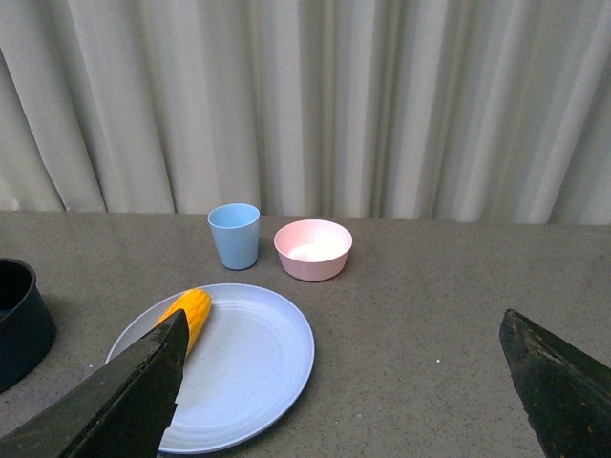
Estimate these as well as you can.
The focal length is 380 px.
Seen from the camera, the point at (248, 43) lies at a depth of 0.608m.
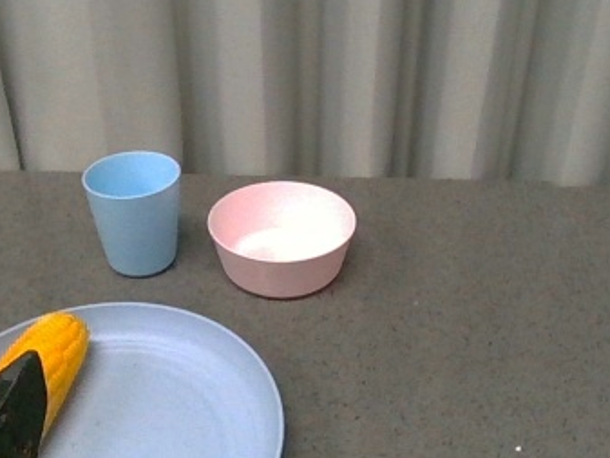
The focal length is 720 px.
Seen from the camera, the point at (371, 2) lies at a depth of 0.653m.
